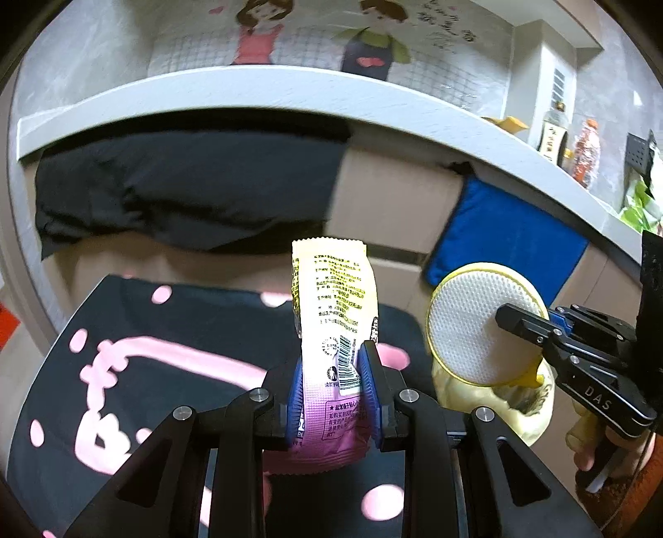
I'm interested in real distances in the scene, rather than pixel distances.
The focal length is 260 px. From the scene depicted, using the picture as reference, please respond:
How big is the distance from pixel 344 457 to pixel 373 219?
0.943ft

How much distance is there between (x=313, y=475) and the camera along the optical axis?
0.197 meters

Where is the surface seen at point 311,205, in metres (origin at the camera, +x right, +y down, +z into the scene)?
(-0.024, -0.083, 0.277)

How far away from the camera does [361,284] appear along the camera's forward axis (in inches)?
5.06

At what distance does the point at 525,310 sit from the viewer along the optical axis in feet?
0.455

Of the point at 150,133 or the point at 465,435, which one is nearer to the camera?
the point at 465,435

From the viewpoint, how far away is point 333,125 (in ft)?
0.865

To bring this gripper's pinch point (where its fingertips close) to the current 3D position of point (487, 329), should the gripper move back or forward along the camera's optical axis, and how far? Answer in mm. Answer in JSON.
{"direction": "forward", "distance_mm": 39}

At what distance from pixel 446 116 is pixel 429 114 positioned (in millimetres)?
21

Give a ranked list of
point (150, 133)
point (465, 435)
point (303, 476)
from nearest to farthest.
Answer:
point (465, 435) → point (303, 476) → point (150, 133)

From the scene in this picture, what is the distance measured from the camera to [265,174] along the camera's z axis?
0.263 metres

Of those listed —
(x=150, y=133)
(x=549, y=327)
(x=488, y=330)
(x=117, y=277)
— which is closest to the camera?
(x=549, y=327)

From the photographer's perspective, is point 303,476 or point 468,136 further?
point 468,136

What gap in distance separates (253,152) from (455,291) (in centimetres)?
25.3

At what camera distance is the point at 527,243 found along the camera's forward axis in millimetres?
336

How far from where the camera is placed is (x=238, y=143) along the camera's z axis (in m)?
0.254

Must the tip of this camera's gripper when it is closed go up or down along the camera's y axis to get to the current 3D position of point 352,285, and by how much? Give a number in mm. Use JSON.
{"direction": "up", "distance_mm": 32}

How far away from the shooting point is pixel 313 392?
9.3 centimetres

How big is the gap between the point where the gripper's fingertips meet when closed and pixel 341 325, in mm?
26

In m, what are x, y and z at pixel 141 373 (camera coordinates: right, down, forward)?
(-0.239, 0.118, 0.238)

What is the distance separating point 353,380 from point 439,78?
0.960m

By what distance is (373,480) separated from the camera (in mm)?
198

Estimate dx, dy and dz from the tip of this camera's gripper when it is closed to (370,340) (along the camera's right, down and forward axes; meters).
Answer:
(0.017, -0.007, -0.018)

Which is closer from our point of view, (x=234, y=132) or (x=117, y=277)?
(x=234, y=132)

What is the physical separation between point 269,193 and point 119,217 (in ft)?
0.804

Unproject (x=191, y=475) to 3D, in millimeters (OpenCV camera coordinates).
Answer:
(-39, 54, 46)

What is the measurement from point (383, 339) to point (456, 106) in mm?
329
